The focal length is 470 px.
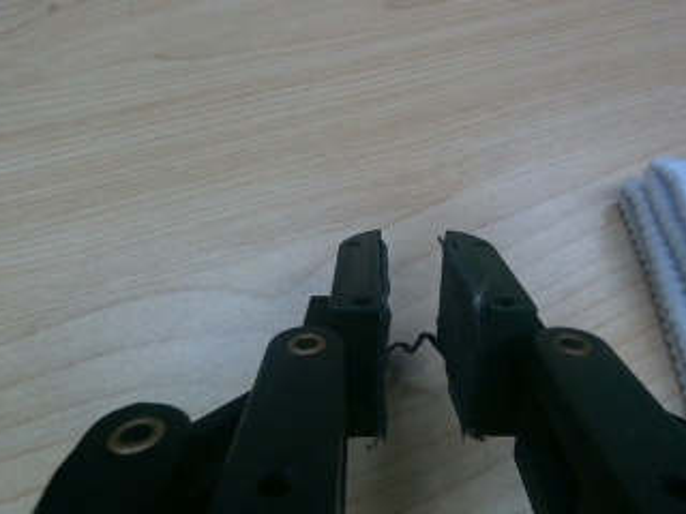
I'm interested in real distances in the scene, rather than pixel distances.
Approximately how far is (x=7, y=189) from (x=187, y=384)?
95 mm

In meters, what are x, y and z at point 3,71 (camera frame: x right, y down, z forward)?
(-0.129, -0.070, 0.183)

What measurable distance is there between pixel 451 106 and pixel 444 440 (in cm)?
10.8

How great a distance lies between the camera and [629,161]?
0.14 meters

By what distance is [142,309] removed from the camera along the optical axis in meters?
0.13

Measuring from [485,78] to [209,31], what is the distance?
10.8 cm

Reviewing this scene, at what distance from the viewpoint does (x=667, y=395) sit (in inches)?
4.34

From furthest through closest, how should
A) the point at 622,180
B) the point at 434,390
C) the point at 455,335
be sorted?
1. the point at 622,180
2. the point at 434,390
3. the point at 455,335

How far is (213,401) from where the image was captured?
0.393 ft

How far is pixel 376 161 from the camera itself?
150 millimetres

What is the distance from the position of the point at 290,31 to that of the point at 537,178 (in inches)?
4.32

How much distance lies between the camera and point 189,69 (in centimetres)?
17.5

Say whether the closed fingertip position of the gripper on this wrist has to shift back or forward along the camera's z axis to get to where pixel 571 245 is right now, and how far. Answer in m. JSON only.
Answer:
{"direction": "forward", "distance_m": 0.018}

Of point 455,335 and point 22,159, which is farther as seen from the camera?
point 22,159

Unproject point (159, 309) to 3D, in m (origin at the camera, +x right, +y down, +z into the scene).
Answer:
(-0.051, 0.015, 0.133)

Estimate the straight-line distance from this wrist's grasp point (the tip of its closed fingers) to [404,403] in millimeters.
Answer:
29

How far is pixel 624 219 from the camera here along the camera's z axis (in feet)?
0.44

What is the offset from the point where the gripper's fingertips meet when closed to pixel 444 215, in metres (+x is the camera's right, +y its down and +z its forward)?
(0.015, -0.020, 0.026)

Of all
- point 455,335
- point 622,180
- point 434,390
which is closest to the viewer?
point 455,335

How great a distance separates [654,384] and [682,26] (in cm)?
14.1

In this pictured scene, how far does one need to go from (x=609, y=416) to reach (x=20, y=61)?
8.84 inches

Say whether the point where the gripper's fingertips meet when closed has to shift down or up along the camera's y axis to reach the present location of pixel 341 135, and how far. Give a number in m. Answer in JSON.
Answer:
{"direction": "up", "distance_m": 0.048}

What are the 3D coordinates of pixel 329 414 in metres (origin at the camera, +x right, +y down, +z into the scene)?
(-0.002, 0.019, 0.056)

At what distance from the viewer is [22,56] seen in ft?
0.61

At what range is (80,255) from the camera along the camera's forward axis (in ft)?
0.47

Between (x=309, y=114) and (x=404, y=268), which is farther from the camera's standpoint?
(x=309, y=114)

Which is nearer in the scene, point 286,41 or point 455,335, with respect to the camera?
point 455,335
